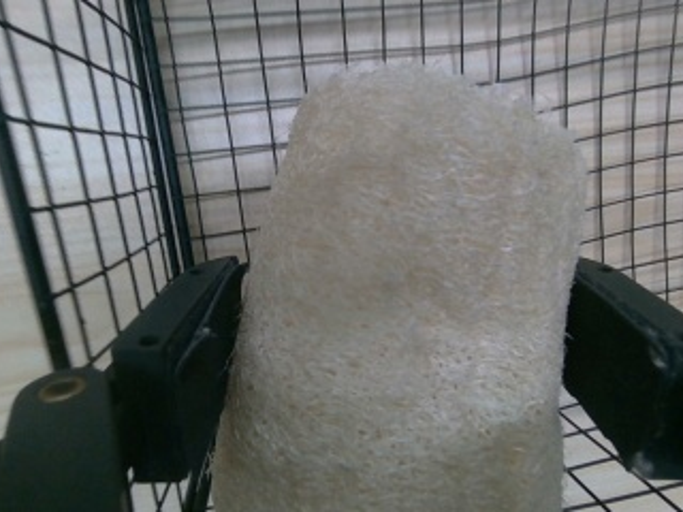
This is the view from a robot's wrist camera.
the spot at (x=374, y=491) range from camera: 72 millimeters
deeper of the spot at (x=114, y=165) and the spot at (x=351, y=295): The spot at (x=114, y=165)
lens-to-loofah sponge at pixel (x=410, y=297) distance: 74 millimeters
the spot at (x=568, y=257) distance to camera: 79 millimeters
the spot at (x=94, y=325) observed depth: 153 millimeters
